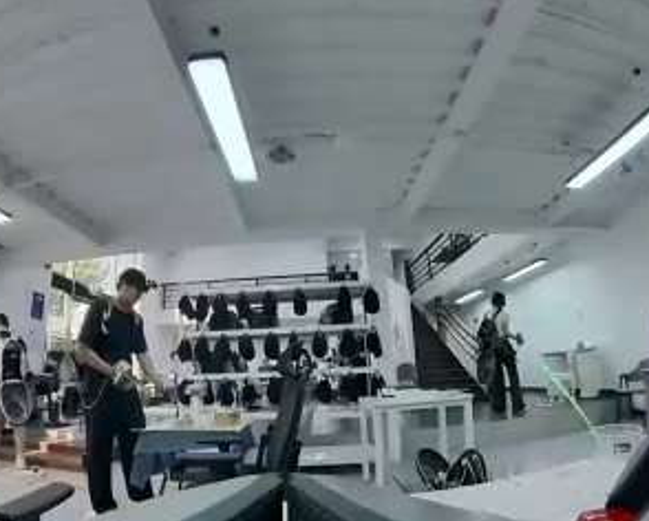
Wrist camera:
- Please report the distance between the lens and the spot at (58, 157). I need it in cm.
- It's 239.1 cm away.
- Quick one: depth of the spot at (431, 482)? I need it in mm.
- Approximately 2159 mm.
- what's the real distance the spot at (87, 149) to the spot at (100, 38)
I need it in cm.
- I get 114.9 cm.
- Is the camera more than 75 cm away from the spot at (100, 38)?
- Yes.
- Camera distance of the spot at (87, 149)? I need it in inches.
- Somewhere near 94.4 in.
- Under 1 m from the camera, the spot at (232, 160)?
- No.
